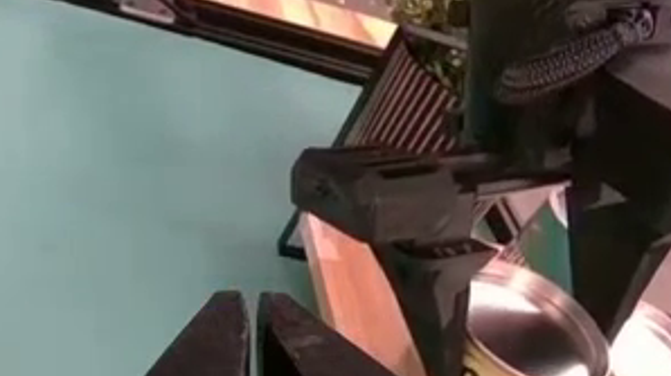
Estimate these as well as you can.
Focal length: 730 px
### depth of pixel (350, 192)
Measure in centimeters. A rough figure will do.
Approx. 23cm.

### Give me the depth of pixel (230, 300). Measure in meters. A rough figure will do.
Approx. 0.10m.

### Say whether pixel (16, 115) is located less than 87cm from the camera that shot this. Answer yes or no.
Yes.

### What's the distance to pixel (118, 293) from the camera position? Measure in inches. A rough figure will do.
Approx. 16in.

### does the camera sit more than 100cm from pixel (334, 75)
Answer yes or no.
No.

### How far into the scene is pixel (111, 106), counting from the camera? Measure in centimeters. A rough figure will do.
Approx. 54cm.

